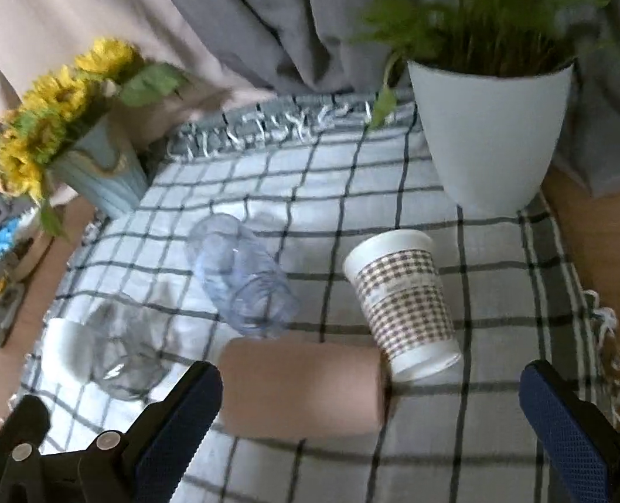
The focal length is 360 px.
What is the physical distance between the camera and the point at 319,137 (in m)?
0.479

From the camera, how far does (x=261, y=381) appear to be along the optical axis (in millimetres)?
216

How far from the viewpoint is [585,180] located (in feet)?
0.951

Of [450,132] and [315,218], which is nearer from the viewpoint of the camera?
[450,132]

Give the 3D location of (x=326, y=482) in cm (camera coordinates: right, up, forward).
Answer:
(0.5, -16.5, 22.0)

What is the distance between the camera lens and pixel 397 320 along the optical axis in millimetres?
224

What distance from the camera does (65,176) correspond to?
1.490 feet

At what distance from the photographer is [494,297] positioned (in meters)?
0.261

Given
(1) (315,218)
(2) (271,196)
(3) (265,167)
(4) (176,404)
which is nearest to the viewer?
(4) (176,404)

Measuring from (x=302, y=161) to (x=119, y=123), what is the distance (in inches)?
11.92

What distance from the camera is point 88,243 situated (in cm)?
54.5

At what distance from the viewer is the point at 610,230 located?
0.258m

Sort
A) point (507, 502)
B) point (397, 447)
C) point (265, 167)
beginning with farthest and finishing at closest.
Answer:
point (265, 167) → point (397, 447) → point (507, 502)

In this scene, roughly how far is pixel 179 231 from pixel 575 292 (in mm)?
454

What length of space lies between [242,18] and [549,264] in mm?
441

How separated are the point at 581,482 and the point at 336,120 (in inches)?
18.85

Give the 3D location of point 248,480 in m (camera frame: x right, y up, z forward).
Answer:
(-0.055, -0.176, 0.238)

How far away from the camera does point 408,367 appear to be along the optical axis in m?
0.210

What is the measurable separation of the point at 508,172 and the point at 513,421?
0.200 m

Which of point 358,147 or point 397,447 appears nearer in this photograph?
point 397,447

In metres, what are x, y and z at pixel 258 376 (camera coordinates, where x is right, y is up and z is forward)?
(-0.034, -0.079, 0.218)

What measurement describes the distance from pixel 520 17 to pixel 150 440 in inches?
11.39

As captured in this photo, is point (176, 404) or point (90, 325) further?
point (90, 325)
